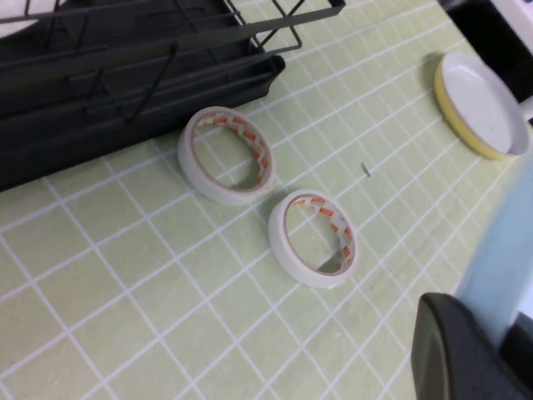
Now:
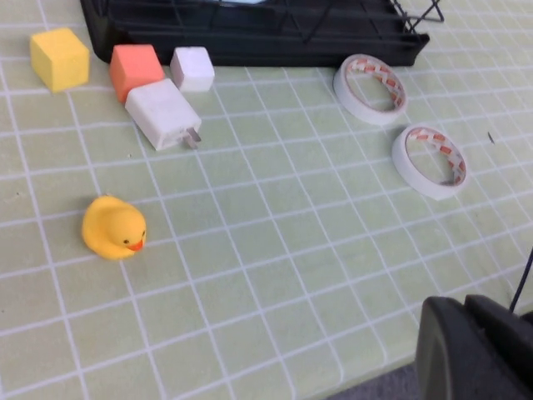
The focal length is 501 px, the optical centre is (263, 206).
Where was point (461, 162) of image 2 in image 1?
[347, 227]
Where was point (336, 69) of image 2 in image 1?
[177, 135]
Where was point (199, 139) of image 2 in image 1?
out of view
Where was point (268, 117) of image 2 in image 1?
[99, 255]
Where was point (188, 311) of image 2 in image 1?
out of view
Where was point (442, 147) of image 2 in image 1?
[322, 209]
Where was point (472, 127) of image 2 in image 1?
[345, 162]
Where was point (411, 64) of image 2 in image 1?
[266, 93]
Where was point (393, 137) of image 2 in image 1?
[266, 213]
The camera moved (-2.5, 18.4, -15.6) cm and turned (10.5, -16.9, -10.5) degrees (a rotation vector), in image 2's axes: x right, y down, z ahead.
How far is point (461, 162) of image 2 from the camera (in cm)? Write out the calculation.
Same point in image 1: (347, 227)
Lens distortion: small
Corrected for the turn = (347, 227) rotated by (-10.5, 16.9, 10.5) degrees = (501, 360)
Parallax in y = 360 − 162 = 198 px
Pixels from centre = 360 − 206 = 154 px
Depth = (focal length × move down − pixels from centre × move ahead) / parallax = (501 × 18.4 − 154 × (-15.6)) / 198 = (9218.4 − (-2402.4)) / 198 = 11620.8 / 198 = 58.7 cm
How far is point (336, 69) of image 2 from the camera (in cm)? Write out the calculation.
Same point in image 1: (177, 135)
Lens distortion: small
Corrected for the turn = (177, 135) rotated by (-10.5, 16.9, 10.5) degrees = (331, 227)
Parallax in y = 227 − 69 = 158 px
Pixels from centre = 227 − 206 = 21 px
Depth = (focal length × move down − pixels from centre × move ahead) / parallax = (501 × 18.4 − 21 × (-15.6)) / 158 = (9218.4 − (-327.6)) / 158 = 9546 / 158 = 60.4 cm
